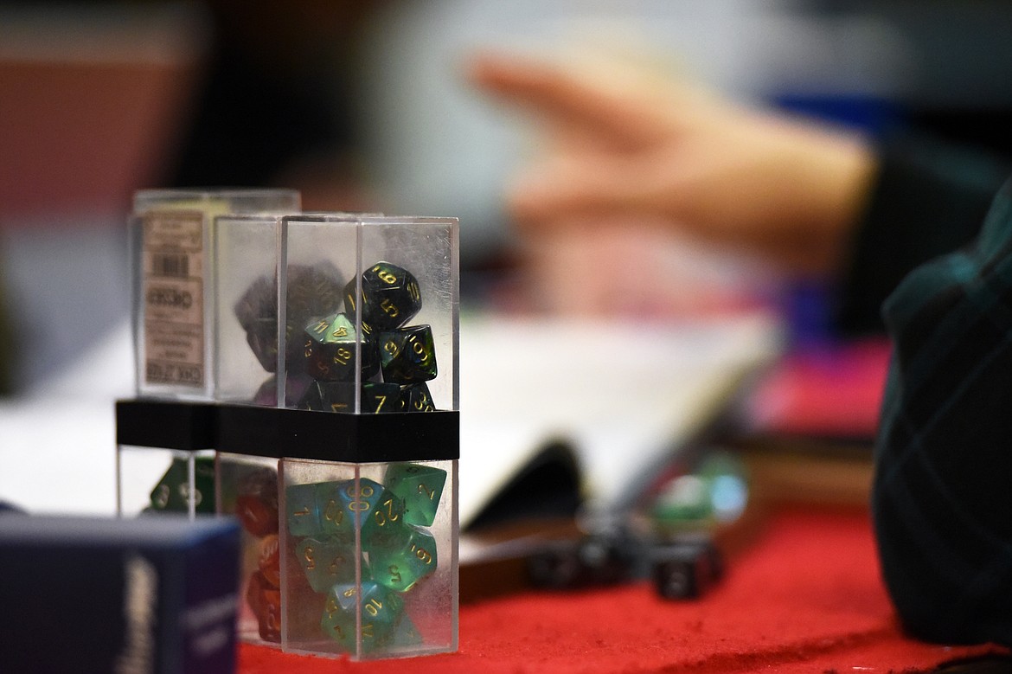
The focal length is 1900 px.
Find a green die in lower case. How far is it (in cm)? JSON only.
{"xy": [331, 507], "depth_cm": 41.9}
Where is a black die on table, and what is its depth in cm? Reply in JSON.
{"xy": [685, 568], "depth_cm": 54.5}
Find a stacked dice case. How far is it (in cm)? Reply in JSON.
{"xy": [330, 428], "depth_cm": 41.7}
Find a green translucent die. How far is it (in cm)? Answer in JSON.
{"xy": [371, 614], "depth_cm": 41.8}
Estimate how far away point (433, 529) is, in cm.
42.5
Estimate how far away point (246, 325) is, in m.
0.438
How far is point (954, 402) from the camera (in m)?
0.461
